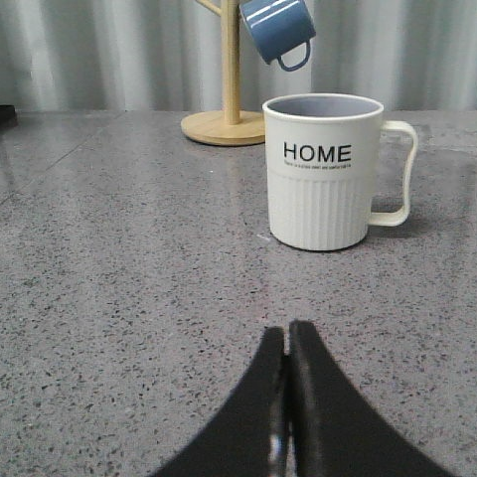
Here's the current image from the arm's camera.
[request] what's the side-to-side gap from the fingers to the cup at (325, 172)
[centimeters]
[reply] right 2.4 cm
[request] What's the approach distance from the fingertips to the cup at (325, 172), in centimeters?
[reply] 21.3 cm
